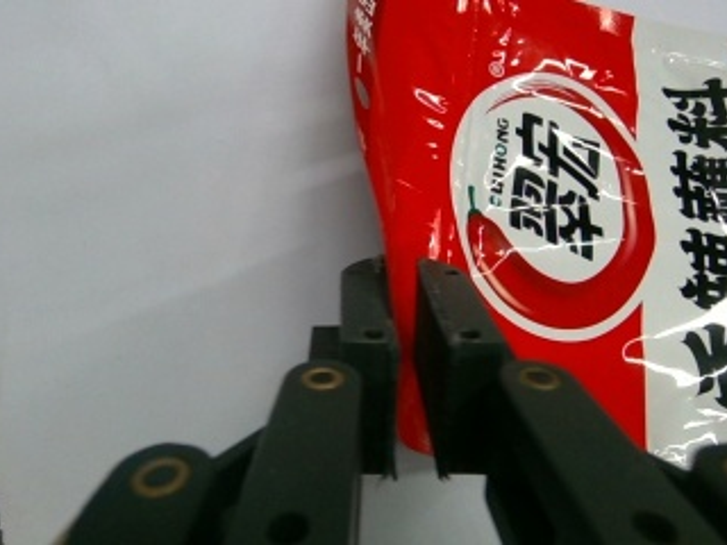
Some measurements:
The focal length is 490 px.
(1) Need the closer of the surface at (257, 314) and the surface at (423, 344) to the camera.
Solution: The surface at (423, 344).
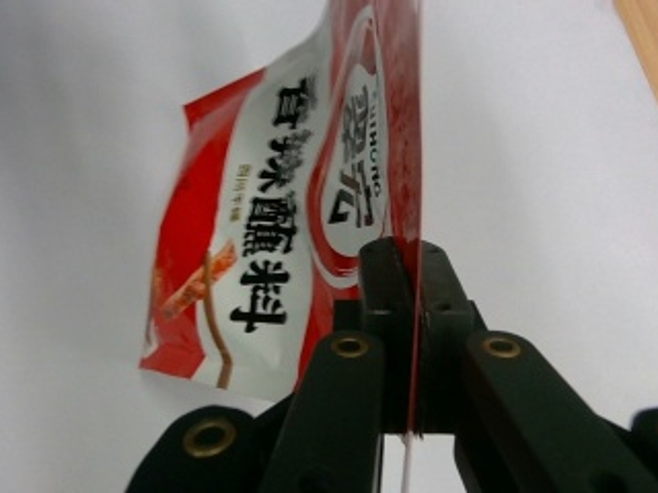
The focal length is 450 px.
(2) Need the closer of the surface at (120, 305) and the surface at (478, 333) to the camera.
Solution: The surface at (478, 333).
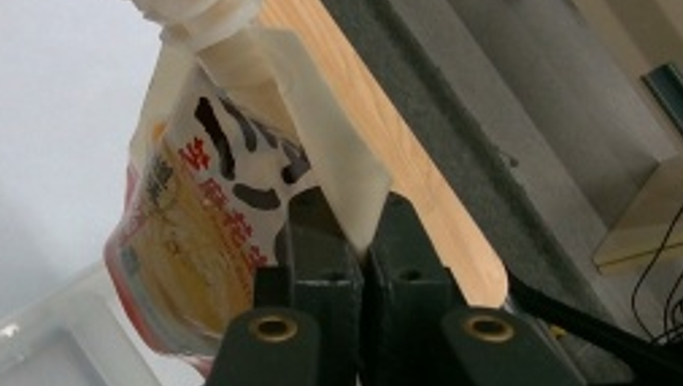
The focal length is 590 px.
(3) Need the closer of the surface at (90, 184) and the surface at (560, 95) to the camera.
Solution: The surface at (90, 184).
